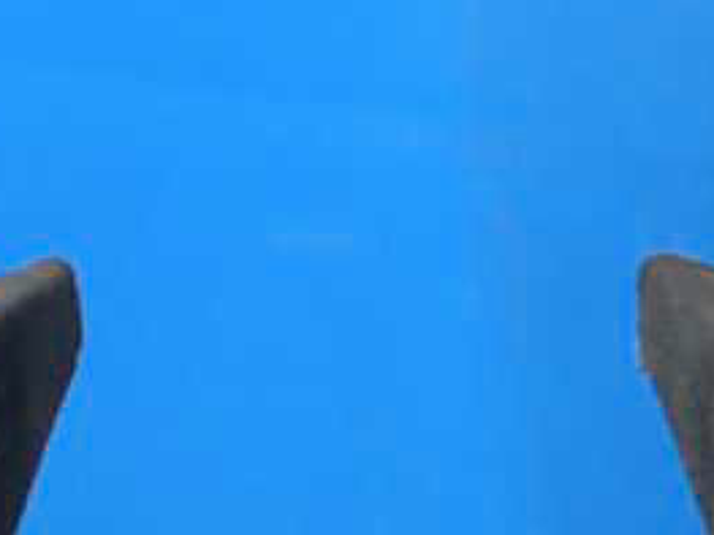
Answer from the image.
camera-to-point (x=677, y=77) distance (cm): 62.5
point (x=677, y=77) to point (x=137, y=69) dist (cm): 19.1
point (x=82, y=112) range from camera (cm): 57.3
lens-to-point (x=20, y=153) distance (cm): 55.5
